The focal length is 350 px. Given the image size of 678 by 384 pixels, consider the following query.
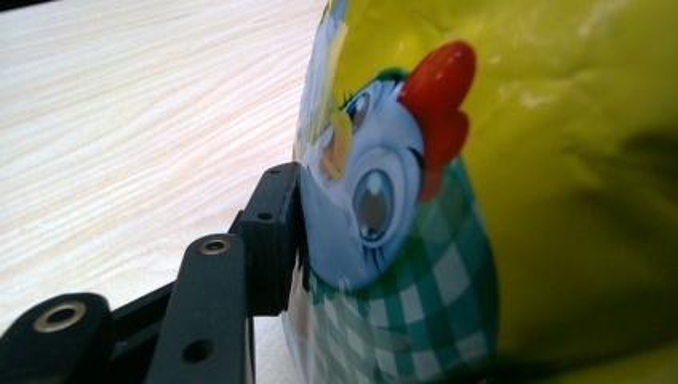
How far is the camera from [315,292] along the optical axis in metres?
0.087

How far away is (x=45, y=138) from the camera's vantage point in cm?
20.9

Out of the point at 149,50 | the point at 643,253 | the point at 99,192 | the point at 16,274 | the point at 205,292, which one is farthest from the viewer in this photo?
the point at 149,50

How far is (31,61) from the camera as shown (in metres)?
0.269

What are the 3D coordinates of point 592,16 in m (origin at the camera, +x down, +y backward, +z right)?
(-0.020, -0.040, 0.030)

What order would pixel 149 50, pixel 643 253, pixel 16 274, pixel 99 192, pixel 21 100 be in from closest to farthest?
pixel 643 253 → pixel 16 274 → pixel 99 192 → pixel 21 100 → pixel 149 50

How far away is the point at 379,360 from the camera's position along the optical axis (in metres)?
0.068

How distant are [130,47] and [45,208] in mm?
173

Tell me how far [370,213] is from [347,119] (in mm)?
21

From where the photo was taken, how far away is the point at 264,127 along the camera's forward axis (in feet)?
0.718

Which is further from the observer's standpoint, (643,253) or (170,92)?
(170,92)

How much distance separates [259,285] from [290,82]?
7.77 inches

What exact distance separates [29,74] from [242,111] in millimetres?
172

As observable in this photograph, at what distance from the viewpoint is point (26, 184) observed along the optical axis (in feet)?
0.605

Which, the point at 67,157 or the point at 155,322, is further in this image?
the point at 67,157

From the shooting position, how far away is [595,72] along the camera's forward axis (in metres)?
0.040

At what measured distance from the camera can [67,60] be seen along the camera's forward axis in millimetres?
271

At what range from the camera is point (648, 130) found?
3.8 centimetres

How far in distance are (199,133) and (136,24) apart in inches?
7.15

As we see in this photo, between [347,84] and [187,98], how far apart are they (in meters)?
0.198

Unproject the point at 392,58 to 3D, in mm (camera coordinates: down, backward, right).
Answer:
(-25, -64, 10)

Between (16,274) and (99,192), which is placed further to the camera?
(99,192)

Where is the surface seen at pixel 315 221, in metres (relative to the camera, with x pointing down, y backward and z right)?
(0.008, -0.087, -0.005)
